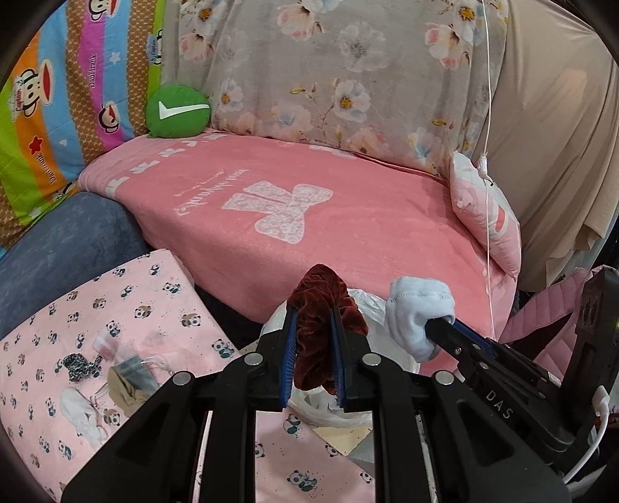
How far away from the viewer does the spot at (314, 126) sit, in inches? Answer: 35.3 inches
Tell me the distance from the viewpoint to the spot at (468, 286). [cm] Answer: 46.0 centimeters
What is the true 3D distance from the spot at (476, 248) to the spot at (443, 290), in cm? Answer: 61.7 centimeters
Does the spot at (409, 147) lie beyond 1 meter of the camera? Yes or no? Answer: No
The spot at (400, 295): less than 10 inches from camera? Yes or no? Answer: Yes
